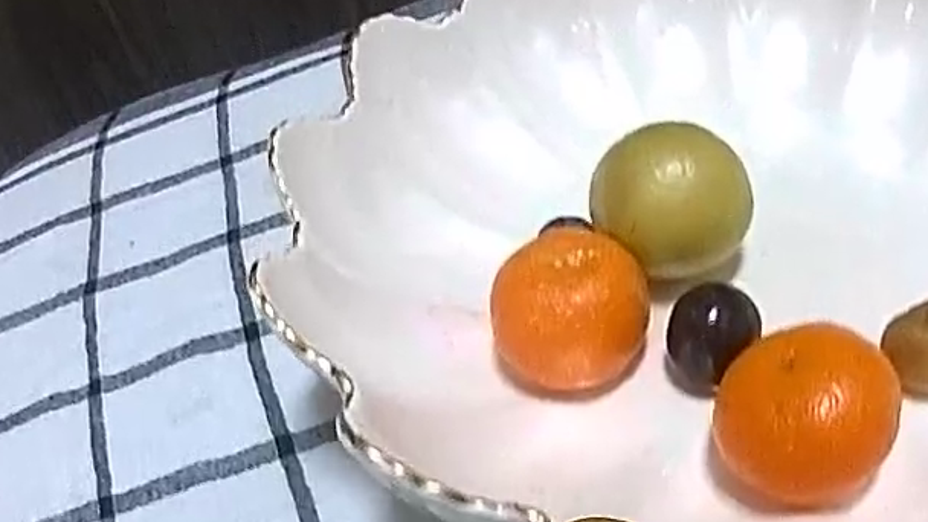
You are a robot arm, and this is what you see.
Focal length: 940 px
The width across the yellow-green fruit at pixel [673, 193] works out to 0.047 m.
